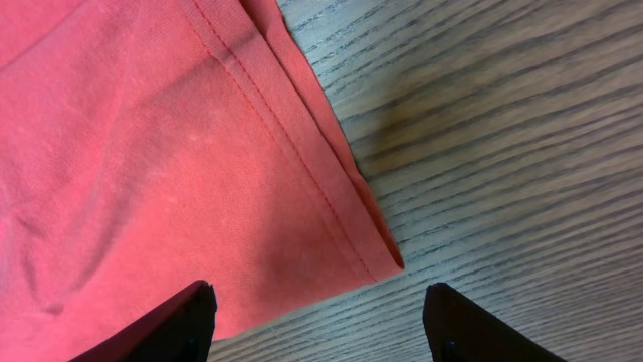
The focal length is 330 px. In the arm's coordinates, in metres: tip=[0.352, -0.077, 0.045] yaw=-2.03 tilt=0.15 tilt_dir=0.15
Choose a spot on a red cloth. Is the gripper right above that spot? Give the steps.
Red cloth: pixel (182, 180)
Where the gripper would land: (329, 223)
Offset right in the image ~ -0.067 m
Offset up in the image ~ 0.016 m
Image right, in the arm's axes = (cos(yaw), sin(yaw)) = (cos(-2.03), sin(-2.03)) = (-0.443, -0.896)
Image up, in the arm's axes = (-sin(yaw), cos(yaw)) = (0.896, -0.443)
Move = offset right * image right + offset up * image up = -0.067 * (-0.443, -0.896) + 0.016 * (0.896, -0.443) = (0.044, 0.053) m
New position = tip + move = (0.352, -0.077) + (0.044, 0.053) = (0.396, -0.024) m
Distance to move = sqrt(0.044**2 + 0.053**2) = 0.069 m
Lined up (within 0.02 m)? 0.069 >= 0.02, so no
